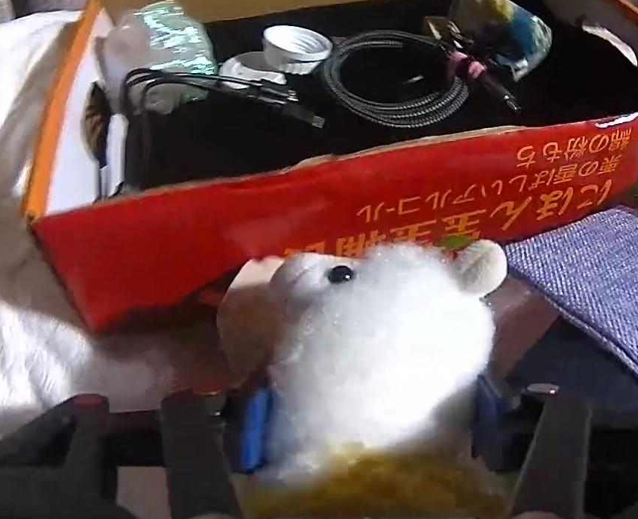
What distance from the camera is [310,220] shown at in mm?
200

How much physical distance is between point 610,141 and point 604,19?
0.515 ft

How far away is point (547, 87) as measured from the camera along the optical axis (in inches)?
12.23

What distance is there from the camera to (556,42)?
333 millimetres

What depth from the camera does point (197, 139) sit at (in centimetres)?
29.0

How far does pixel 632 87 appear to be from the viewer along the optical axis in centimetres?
27.9

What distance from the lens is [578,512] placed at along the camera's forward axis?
0.06 meters

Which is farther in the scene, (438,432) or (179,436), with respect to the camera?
(438,432)

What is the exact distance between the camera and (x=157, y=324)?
0.22 metres

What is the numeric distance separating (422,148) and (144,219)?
9.7 cm

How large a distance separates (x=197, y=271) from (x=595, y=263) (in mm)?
148

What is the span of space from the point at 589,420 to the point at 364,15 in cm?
34.0

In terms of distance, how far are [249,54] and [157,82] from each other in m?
0.07

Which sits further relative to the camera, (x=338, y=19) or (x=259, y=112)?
(x=338, y=19)

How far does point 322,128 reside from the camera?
0.963ft

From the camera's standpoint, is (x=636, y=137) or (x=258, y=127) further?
(x=258, y=127)

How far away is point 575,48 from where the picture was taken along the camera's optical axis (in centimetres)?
32.0

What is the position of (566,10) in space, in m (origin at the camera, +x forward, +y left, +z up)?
(0.336, -0.171, 0.175)

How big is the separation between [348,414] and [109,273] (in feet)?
0.39

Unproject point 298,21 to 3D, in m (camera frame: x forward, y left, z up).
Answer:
(0.356, 0.017, 0.161)

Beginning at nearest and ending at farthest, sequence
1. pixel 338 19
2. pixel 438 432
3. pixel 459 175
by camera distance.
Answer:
pixel 438 432 < pixel 459 175 < pixel 338 19

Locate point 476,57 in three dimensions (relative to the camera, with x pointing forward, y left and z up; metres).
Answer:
(0.326, -0.098, 0.128)

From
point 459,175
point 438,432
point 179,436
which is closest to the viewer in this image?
point 179,436
